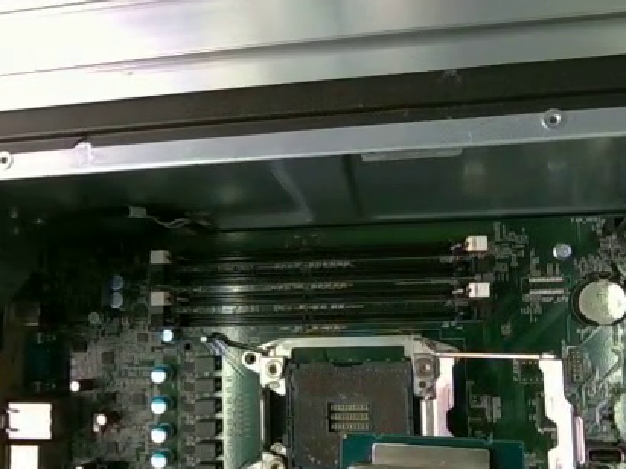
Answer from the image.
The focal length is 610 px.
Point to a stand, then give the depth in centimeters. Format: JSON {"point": null, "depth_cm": null}
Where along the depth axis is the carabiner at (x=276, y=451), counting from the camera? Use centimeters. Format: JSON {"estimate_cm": null}
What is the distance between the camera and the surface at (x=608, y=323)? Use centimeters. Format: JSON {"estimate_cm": 27.7}
